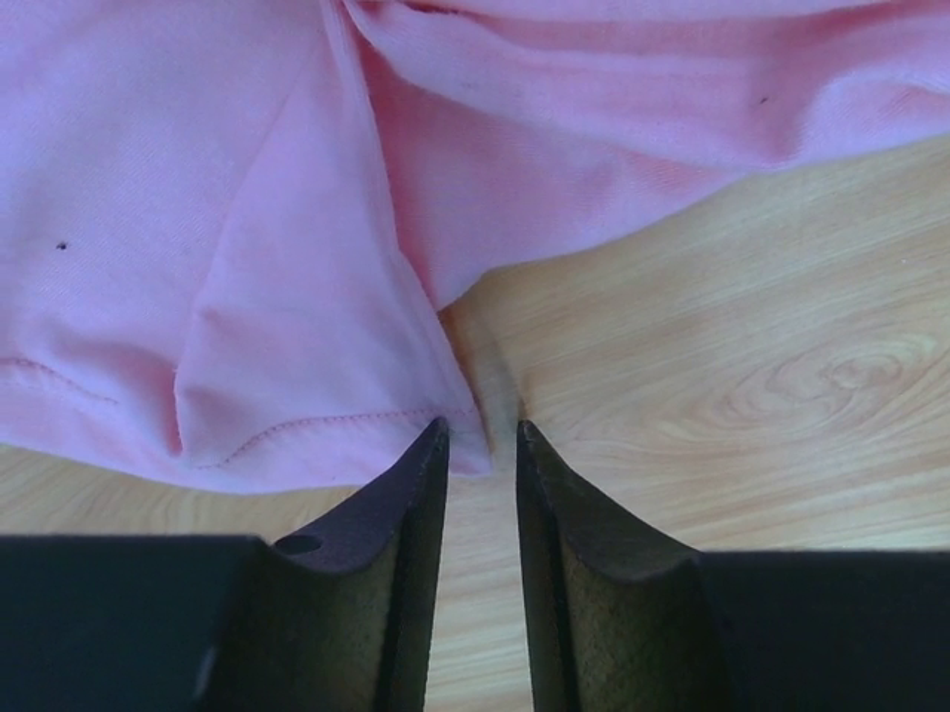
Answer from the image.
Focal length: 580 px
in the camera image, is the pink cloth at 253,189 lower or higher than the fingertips higher
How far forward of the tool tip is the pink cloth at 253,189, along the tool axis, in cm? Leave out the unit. 1.4
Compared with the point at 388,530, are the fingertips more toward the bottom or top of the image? top
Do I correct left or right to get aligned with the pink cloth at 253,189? left
